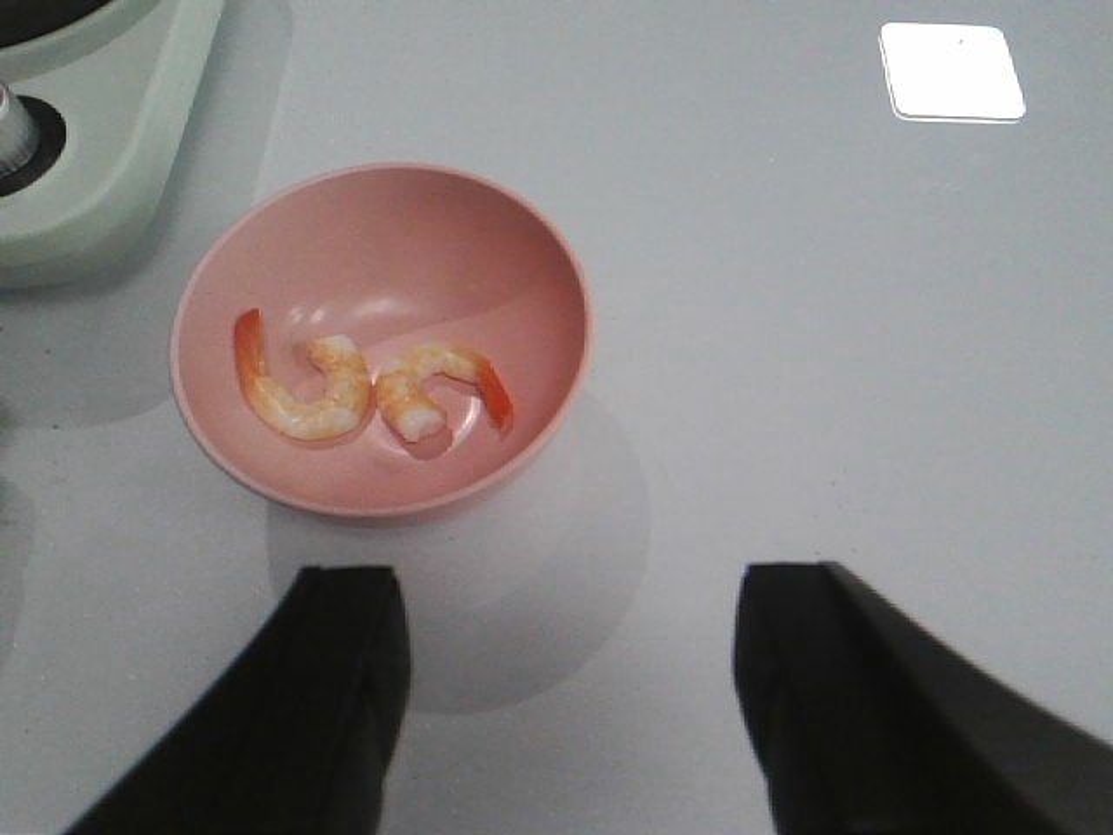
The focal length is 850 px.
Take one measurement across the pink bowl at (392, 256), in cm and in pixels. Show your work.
Real size ≈ 13.2 cm
Opposite edges: (171, 341), (588, 341)
Size in the image = 588 - 171 = 417 px
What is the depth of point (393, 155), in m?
0.392
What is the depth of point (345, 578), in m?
0.106
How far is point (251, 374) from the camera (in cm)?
30.4
